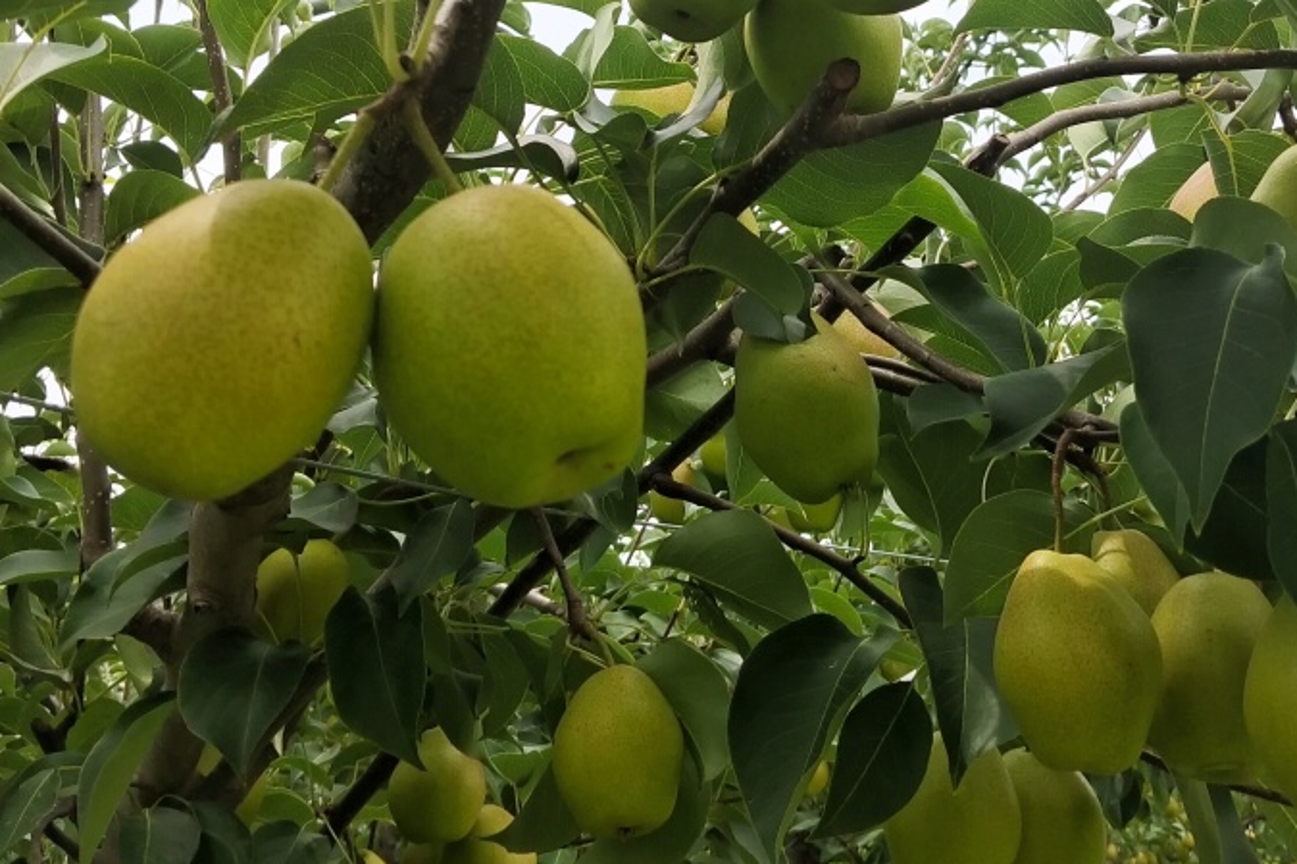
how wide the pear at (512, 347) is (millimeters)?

74 mm.

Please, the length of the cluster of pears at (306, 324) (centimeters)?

15.1 cm.

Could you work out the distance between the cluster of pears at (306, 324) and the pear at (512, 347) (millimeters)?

54 mm.

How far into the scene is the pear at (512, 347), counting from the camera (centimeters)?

54.5 cm.

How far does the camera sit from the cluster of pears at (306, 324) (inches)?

21.2 in.

